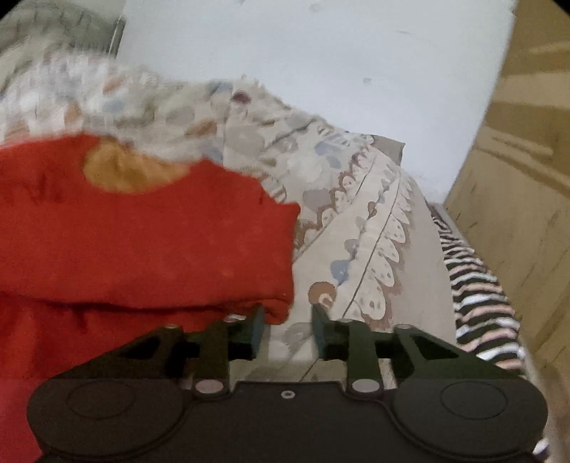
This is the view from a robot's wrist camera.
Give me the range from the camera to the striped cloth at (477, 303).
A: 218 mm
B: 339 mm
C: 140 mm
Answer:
B
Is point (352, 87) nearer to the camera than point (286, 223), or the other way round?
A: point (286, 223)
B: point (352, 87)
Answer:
A
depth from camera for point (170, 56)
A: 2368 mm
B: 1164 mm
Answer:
B
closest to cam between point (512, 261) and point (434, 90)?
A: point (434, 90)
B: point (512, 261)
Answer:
B
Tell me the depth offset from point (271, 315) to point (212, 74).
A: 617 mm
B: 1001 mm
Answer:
B
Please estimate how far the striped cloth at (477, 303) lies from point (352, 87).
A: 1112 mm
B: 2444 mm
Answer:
A
